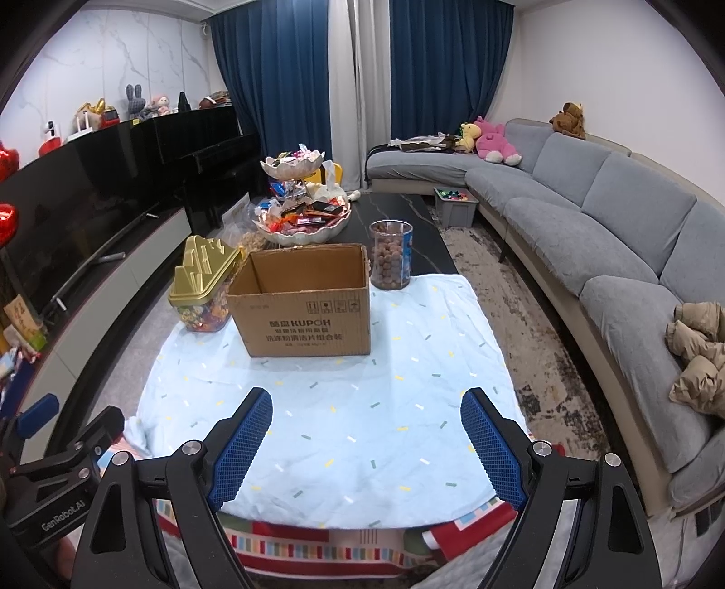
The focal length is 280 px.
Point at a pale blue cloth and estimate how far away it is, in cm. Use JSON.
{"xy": [366, 442], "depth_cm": 37.7}
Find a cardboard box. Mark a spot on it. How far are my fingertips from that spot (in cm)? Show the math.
Where the fingertips would meet: pixel (369, 388), depth ≈ 12.9 cm
Cardboard box: pixel (300, 301), depth ≈ 41.5 cm
Ahead = object depth − fingertip depth = 41.5 − 12.9 = 28.6 cm
Right of the fingertips ≈ -10.1 cm
Down from the fingertips ≈ -5.2 cm
Straight-line distance = √(ahead² + right² + down²) = √(28.6² + (-10.1)² + (-5.2)²) = 30.8 cm
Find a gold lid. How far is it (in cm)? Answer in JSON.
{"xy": [207, 258], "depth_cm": 53.7}
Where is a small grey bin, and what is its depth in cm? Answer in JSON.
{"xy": [454, 213], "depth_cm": 177.3}
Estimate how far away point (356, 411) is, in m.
0.419
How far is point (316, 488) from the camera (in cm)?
32.2
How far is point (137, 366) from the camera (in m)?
0.988
